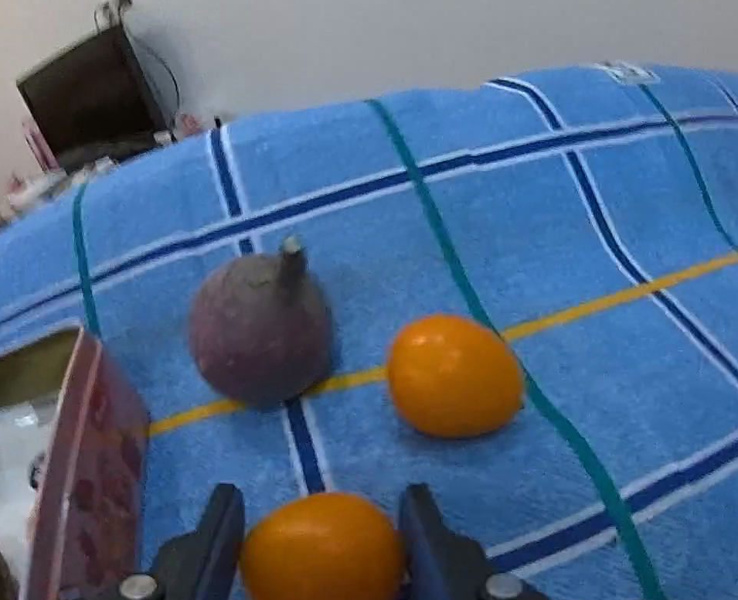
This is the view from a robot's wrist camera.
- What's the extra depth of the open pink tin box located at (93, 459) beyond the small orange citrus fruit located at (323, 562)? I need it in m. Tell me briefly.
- By about 0.034 m.
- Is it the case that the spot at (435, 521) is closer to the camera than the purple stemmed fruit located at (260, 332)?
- yes
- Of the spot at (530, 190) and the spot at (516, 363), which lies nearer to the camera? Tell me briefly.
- The spot at (516, 363) is in front.
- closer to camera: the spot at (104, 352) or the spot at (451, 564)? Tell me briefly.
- That's the spot at (451, 564).
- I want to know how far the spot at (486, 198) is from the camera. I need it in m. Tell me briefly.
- The depth is 0.197 m.
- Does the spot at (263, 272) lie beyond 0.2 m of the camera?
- no
